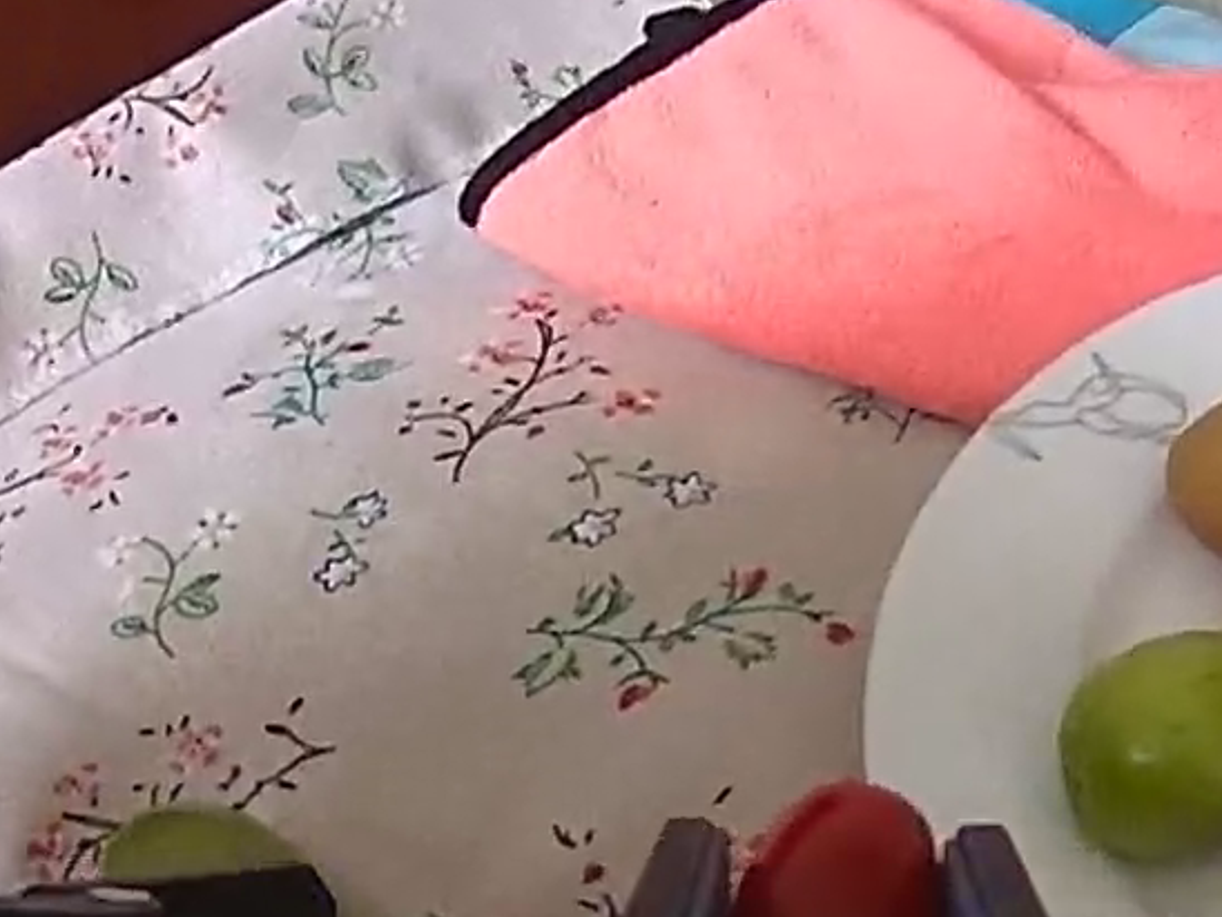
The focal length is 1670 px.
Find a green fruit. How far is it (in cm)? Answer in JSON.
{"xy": [1187, 728], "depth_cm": 21.1}
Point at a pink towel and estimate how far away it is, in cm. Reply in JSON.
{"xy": [890, 184], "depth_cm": 33.0}
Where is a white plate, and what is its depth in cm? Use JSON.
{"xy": [1040, 556], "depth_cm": 26.0}
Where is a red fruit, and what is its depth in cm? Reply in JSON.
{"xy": [841, 900], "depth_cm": 12.9}
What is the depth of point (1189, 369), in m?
0.28
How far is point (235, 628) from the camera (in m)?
0.29
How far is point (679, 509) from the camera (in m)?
0.30
